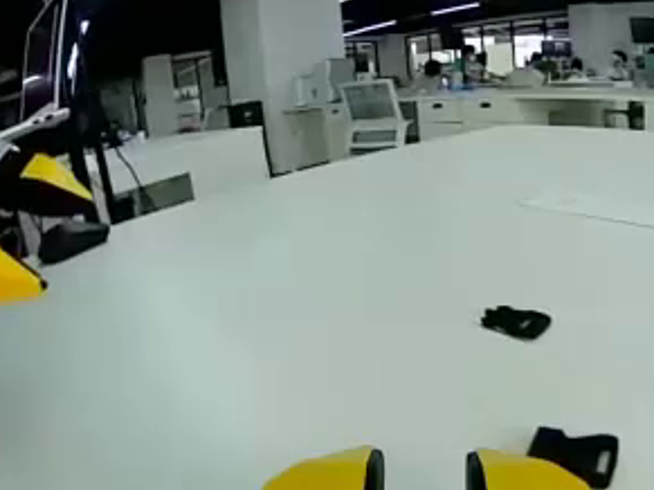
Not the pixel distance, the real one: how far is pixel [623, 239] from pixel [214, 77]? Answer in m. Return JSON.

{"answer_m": 5.873}

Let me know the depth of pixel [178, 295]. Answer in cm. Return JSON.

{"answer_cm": 32.9}

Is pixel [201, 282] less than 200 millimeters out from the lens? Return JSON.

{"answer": false}

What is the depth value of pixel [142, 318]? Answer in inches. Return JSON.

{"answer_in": 11.8}

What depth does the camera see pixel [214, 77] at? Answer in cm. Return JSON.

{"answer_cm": 553.3}

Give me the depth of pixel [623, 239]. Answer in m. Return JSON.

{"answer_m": 0.282}

